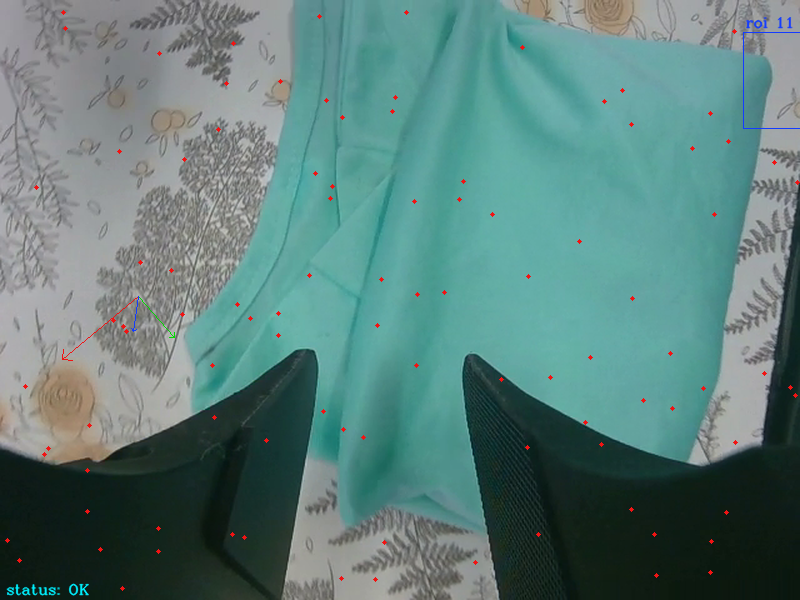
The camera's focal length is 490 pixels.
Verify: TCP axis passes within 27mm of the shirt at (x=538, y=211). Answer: No
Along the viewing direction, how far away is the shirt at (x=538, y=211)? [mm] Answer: I'd estimate 215mm.
